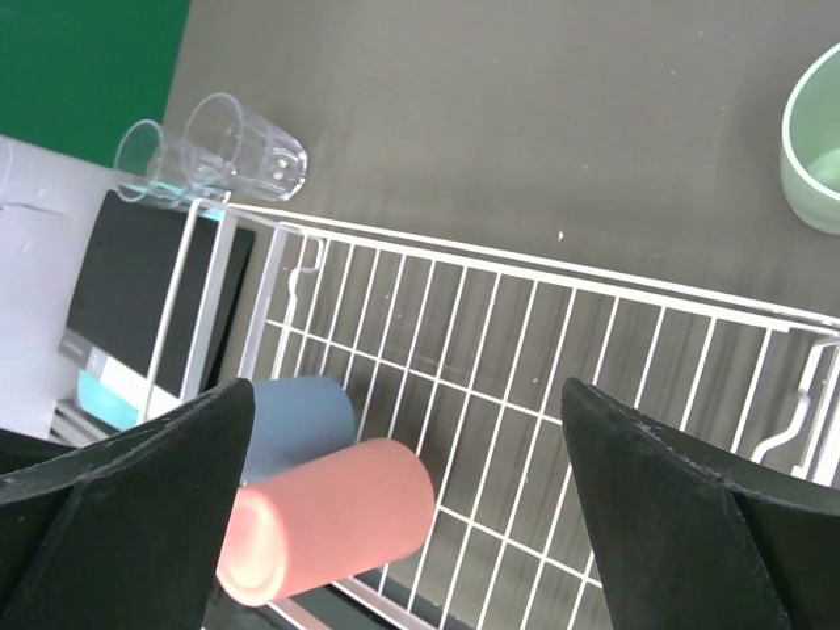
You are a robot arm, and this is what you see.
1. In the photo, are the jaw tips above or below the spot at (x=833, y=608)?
In the photo, the jaw tips are above the spot at (x=833, y=608).
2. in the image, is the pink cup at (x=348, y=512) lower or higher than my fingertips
In the image, the pink cup at (x=348, y=512) appears lower than the fingertips.
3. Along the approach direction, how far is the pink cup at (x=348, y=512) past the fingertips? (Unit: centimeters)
Approx. 2.5 cm.
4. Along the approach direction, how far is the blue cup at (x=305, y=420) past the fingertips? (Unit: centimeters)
Approx. 9.7 cm.
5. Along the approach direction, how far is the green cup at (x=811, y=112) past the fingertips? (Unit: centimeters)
Approx. 16.2 cm.
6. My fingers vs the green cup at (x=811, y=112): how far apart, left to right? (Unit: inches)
Around 7.9 in right.
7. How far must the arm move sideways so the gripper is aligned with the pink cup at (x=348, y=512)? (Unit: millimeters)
That's 37 mm left.
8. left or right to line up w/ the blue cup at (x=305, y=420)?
The blue cup at (x=305, y=420)? left.
